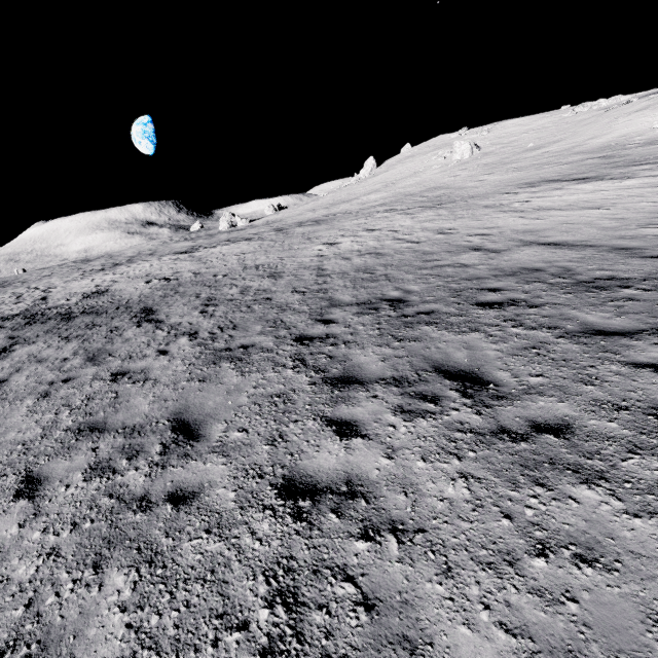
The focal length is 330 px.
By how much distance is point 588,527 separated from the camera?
257cm

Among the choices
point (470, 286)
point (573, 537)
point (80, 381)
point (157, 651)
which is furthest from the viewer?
point (470, 286)

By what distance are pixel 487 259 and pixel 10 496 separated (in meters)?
12.0

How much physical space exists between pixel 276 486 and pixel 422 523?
1.52m

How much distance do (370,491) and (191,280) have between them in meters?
16.8

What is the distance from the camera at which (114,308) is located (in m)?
14.4

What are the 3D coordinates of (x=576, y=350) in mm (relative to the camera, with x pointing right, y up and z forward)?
(3717, -317, 4945)

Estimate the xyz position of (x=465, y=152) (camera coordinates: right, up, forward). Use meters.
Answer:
(17.39, 22.51, 42.00)

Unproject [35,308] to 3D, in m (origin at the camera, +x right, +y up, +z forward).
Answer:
(-16.42, 1.12, 18.41)

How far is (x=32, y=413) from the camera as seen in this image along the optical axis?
6195mm

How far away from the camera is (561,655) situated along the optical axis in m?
1.94

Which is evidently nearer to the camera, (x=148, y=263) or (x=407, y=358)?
(x=407, y=358)

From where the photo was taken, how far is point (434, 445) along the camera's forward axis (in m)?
3.66

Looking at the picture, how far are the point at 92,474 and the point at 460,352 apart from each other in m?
5.60

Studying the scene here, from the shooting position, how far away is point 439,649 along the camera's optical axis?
2062 millimetres

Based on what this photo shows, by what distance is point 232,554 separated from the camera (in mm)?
2885

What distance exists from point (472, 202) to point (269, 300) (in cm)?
1727

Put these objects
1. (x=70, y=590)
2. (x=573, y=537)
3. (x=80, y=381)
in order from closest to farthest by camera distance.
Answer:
(x=573, y=537) → (x=70, y=590) → (x=80, y=381)

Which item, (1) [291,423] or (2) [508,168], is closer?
(1) [291,423]

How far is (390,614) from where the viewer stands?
2277 millimetres

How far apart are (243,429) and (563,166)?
30.8 meters

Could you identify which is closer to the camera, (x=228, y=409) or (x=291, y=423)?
(x=291, y=423)

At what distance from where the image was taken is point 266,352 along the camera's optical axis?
6957mm
